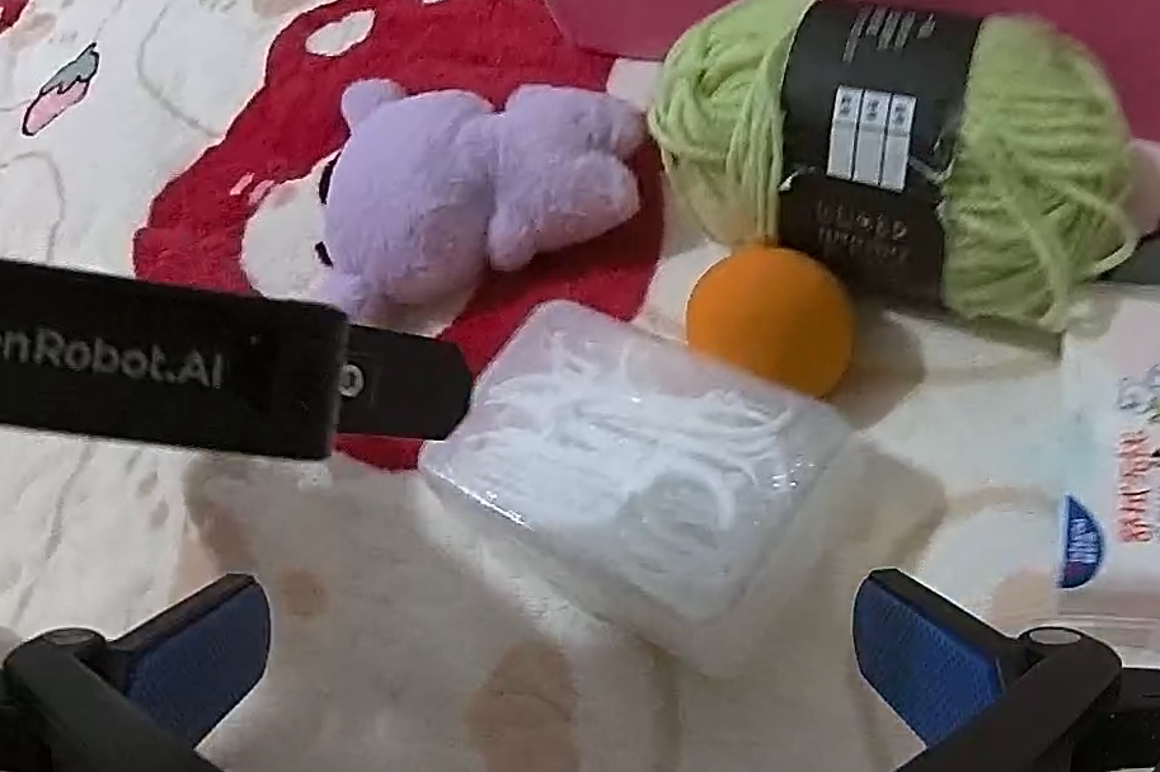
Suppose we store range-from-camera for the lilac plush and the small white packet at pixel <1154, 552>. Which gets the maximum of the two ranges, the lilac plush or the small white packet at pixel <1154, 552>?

The lilac plush

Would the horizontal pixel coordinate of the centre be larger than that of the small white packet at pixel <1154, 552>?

No

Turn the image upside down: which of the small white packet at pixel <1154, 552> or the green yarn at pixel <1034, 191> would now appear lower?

The green yarn

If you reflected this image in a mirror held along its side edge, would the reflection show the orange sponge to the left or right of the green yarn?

Right

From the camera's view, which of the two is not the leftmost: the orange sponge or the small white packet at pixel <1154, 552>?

The small white packet

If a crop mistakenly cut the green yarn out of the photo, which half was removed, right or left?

Right

